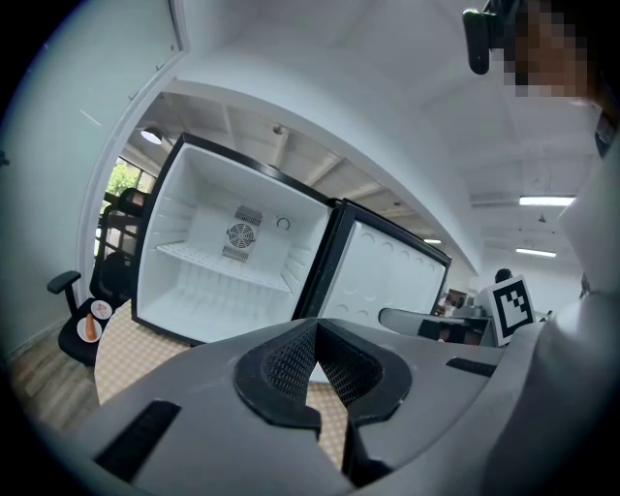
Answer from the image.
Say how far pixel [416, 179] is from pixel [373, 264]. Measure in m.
1.845 m
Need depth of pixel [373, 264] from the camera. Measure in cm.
33.2 cm
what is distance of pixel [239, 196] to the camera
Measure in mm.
449 mm
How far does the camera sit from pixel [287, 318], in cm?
34.6 cm
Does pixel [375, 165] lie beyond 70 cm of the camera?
yes
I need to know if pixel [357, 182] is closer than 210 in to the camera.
yes
